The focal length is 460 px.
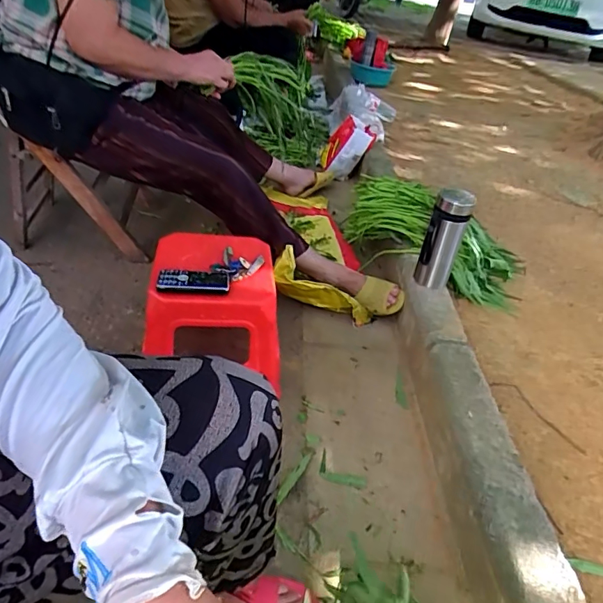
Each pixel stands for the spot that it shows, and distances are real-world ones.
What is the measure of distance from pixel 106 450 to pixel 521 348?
100.1 centimetres

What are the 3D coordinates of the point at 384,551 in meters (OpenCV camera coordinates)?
(0.135, 0.406, 0.746)

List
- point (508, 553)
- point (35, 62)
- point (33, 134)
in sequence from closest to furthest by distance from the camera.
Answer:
1. point (508, 553)
2. point (35, 62)
3. point (33, 134)

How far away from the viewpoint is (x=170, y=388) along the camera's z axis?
36.4 centimetres

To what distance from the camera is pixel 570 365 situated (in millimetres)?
1035

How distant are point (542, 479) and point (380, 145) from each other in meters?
1.380

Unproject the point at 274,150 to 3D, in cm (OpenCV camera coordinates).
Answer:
(-10.6, -60.1, 181.9)

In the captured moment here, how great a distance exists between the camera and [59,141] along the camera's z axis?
3.143 ft

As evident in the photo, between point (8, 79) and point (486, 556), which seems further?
point (8, 79)

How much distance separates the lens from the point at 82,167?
3.362 feet

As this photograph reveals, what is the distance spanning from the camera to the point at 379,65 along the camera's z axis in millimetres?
2440

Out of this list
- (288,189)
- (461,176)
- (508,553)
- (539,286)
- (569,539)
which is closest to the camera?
(508,553)

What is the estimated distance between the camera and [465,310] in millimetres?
1132

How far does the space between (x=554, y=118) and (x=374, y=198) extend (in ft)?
6.106

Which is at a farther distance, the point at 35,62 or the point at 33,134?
the point at 33,134

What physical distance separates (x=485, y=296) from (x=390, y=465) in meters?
0.567

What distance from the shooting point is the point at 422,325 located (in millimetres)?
1002

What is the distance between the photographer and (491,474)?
71.9 cm

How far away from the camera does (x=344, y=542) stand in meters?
0.741

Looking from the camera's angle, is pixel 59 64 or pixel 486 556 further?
pixel 59 64

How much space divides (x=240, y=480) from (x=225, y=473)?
0.016 meters

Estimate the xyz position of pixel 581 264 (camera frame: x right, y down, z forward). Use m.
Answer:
(0.860, -0.115, 1.411)

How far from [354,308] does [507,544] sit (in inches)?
23.88
